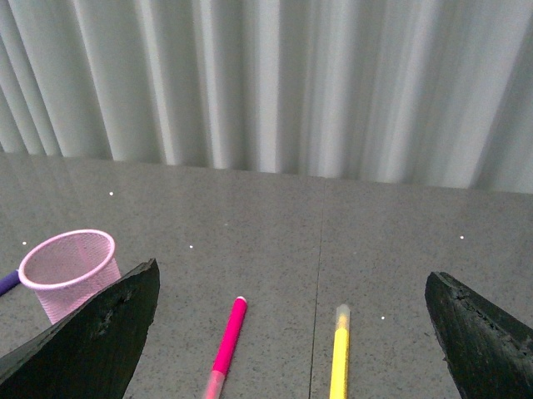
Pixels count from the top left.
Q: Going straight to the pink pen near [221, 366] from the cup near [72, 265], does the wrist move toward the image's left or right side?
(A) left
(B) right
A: B
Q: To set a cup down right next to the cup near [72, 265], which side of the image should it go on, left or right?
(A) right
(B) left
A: B
